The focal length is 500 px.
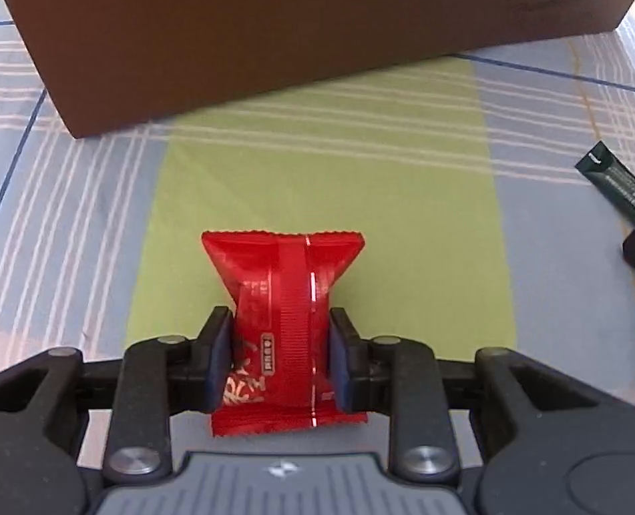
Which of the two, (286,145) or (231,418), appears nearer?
(231,418)

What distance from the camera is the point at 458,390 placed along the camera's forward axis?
0.331 ft

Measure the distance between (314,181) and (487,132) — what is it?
0.298 feet

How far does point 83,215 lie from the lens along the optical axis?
18.8cm

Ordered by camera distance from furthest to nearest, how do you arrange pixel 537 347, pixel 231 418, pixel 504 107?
pixel 504 107 > pixel 537 347 > pixel 231 418

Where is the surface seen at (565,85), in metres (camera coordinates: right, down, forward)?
(0.143, -0.094, 0.246)

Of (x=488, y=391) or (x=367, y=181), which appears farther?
(x=367, y=181)

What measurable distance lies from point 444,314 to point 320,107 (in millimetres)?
108

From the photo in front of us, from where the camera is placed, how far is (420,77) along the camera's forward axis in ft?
0.771

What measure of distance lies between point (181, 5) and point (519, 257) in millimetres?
167

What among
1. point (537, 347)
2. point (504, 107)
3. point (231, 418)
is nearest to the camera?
point (231, 418)

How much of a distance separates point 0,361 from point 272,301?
11.6 centimetres

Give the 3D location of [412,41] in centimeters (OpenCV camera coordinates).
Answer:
(4.7, -10.2, 21.9)

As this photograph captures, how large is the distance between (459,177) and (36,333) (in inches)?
7.39

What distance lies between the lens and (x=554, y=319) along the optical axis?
0.622 ft

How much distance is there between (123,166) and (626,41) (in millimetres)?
324

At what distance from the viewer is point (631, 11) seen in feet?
0.940

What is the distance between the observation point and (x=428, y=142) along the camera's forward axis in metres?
0.219

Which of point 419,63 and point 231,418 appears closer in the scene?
point 231,418

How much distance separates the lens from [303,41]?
0.636 feet

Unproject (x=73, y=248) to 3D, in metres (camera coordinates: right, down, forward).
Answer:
(-0.098, -0.002, 0.183)

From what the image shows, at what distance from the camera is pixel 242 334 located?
13.6 cm

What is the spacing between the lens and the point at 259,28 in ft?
0.583
